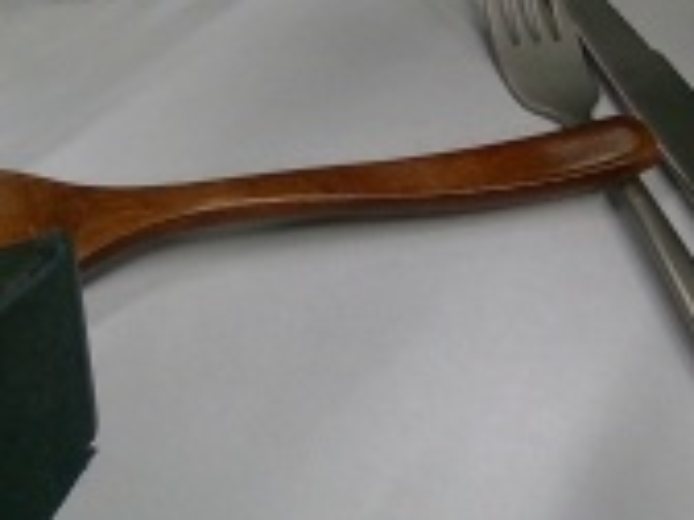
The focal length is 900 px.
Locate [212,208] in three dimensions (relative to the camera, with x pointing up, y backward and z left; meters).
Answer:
(0.010, -0.174, 0.025)

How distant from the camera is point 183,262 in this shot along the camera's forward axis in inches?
7.08

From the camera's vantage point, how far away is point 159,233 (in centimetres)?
17.5

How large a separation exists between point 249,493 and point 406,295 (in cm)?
4.9

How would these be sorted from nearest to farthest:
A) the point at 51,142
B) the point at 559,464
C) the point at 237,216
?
the point at 559,464 < the point at 237,216 < the point at 51,142

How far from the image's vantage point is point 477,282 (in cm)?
18.0

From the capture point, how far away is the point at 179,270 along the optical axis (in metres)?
0.18

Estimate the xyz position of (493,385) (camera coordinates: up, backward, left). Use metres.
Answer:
(-0.023, -0.165, -0.027)

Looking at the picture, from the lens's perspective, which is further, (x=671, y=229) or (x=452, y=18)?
(x=452, y=18)

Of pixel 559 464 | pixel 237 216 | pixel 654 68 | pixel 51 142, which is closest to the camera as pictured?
pixel 559 464

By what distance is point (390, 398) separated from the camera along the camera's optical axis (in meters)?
0.16

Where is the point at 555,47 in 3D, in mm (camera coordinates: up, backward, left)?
(54, -222, -53)

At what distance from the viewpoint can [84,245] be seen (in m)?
0.17

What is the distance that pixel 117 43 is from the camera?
0.22 meters

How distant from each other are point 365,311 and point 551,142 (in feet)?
0.18

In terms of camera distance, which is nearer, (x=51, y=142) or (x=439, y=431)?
(x=439, y=431)

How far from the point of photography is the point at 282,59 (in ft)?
0.72

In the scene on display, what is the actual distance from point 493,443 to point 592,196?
67mm

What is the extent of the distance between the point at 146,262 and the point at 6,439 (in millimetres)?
102

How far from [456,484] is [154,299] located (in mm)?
66

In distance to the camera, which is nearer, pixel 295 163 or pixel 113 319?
pixel 113 319

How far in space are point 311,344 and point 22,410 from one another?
92 millimetres

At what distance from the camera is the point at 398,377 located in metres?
0.17
